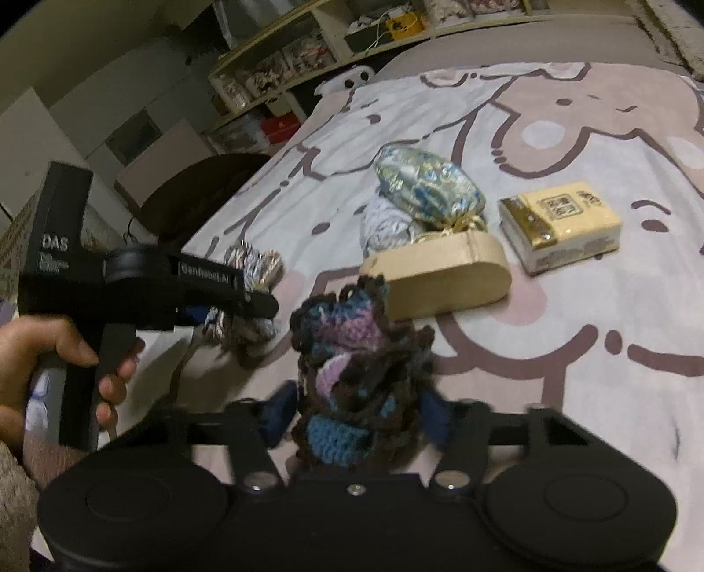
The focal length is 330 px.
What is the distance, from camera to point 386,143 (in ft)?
1.225

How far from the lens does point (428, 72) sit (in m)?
0.479

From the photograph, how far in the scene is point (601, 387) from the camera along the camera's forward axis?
0.411ft

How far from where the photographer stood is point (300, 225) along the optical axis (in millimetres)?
322

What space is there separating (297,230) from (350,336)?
22.6 cm

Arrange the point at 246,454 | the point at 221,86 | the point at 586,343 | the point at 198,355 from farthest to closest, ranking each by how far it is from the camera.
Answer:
the point at 221,86, the point at 198,355, the point at 586,343, the point at 246,454

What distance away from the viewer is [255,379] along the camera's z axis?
0.217 meters

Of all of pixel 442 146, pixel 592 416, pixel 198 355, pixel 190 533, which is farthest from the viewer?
pixel 442 146

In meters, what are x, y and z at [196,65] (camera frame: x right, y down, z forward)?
(-1.228, -1.801, 1.743)

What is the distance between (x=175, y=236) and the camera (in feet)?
3.243

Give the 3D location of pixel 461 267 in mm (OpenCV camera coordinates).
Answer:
(53, -19, 163)

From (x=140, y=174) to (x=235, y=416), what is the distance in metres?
1.716

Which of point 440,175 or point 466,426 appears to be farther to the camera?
point 440,175

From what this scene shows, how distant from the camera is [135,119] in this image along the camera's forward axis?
1.537 meters

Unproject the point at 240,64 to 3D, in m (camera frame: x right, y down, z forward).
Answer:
(-0.580, -1.172, 1.203)

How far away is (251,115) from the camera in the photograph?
4.509 ft

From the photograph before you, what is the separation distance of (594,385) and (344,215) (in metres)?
0.253

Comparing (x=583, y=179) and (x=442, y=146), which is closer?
(x=583, y=179)

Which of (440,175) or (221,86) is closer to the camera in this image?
(440,175)

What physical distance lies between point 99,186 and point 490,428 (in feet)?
5.736

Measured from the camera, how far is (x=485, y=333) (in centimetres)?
17.4

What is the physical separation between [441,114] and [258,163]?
0.892 metres

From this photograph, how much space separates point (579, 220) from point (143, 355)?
390 millimetres
